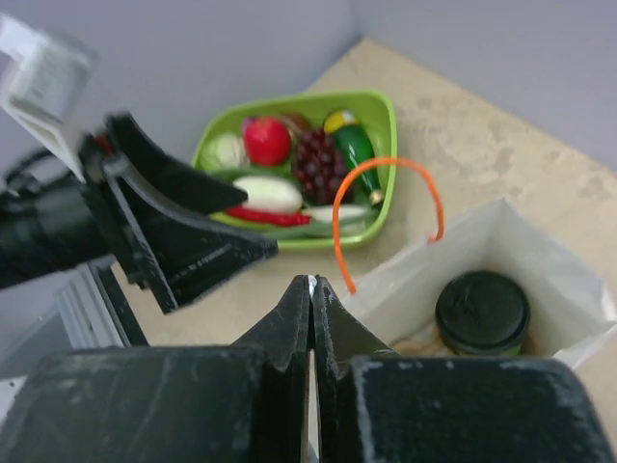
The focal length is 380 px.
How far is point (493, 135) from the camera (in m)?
0.602
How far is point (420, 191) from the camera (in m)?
0.604
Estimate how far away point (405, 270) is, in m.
0.325
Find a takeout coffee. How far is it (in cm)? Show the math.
Position in the image: (482, 311)
Opposite edges: (435, 312), (529, 312)
Size in the image = 529 - 435 = 94 px
Physical size ≈ 8.7 cm
Distance = focal length × physical size / size in the image = 380 × 8.7 / 94 = 35.2 cm
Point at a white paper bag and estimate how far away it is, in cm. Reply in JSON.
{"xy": [540, 246], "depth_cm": 28.1}
